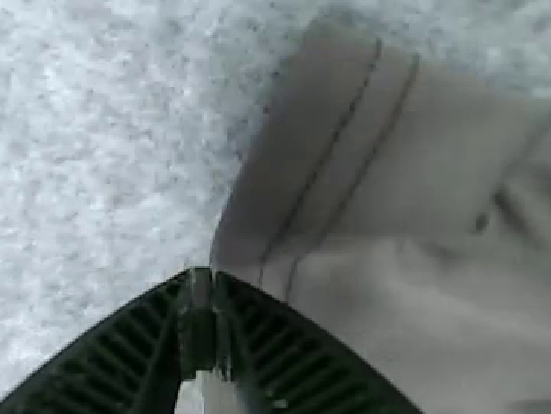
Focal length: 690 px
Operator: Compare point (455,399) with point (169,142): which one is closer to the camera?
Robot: Point (169,142).
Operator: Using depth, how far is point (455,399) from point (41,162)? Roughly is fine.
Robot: 0.11 m.
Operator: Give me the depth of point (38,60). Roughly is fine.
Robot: 0.12 m.
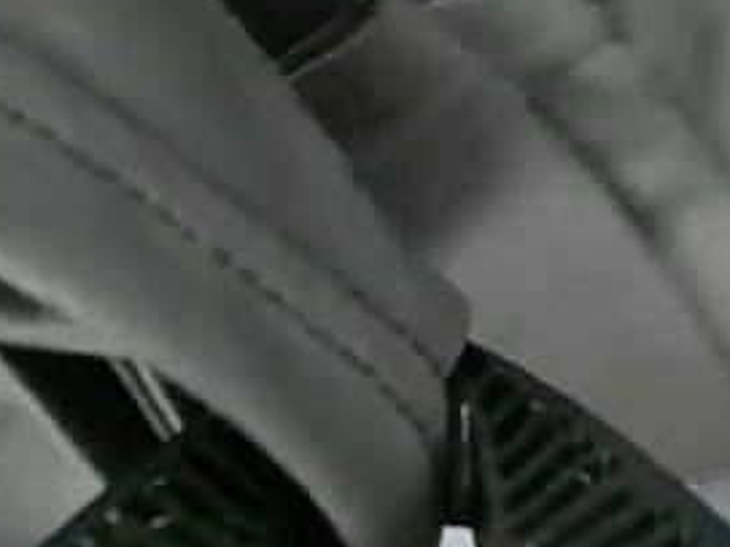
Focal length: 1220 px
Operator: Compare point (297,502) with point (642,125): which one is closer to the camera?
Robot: Point (297,502).
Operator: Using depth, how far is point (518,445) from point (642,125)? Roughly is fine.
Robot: 0.09 m.
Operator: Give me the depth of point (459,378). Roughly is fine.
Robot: 0.12 m.
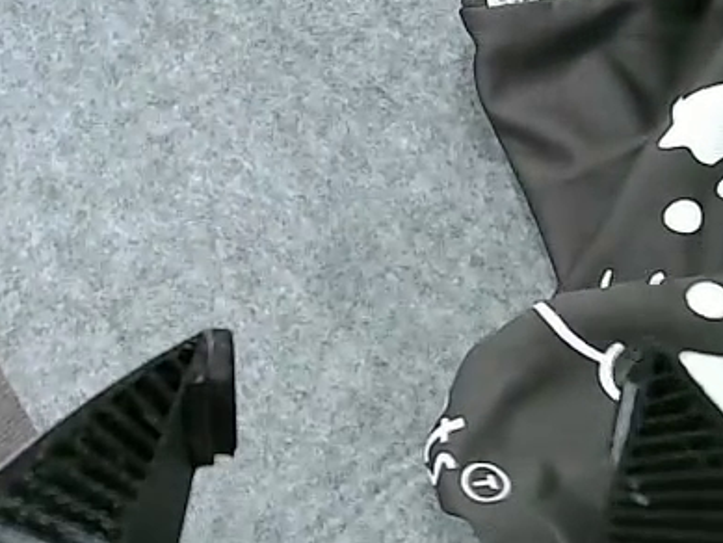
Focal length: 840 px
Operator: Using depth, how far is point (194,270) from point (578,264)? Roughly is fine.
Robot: 0.13 m.
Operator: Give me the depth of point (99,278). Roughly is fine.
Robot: 0.30 m.
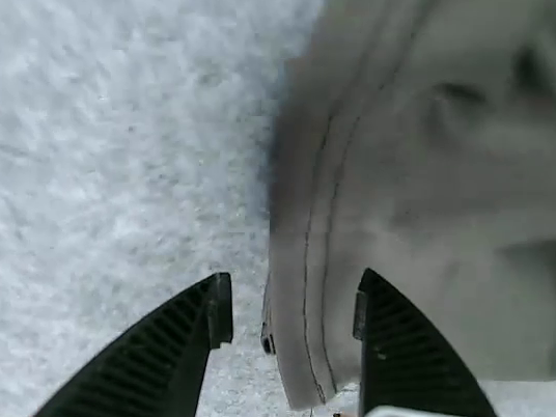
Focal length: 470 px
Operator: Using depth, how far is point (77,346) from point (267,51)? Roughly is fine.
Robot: 0.13 m.
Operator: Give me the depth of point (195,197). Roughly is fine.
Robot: 0.14 m.
